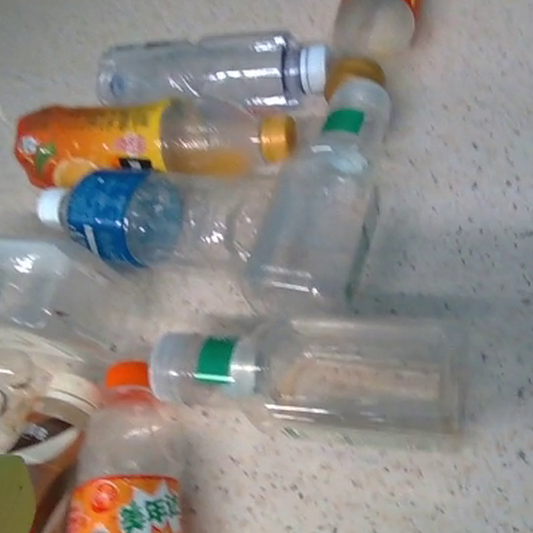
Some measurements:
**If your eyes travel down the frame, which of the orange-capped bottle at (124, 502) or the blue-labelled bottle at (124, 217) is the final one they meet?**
the orange-capped bottle

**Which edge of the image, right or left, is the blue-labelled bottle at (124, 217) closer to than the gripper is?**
left

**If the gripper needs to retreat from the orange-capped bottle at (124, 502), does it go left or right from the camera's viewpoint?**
right

